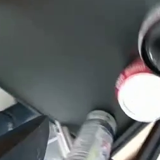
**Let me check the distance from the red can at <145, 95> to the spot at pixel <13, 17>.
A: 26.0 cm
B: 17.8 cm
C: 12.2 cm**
A

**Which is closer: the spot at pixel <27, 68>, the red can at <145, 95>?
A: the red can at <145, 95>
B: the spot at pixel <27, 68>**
A

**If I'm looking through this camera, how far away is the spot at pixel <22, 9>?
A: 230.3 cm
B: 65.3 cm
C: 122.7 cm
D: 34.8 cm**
D

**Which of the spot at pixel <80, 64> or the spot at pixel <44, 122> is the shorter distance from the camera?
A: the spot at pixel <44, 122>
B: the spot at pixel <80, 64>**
A

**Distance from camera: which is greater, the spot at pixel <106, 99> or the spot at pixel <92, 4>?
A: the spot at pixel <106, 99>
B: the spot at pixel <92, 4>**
A

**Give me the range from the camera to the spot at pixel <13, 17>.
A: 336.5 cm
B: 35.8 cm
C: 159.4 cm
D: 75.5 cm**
B

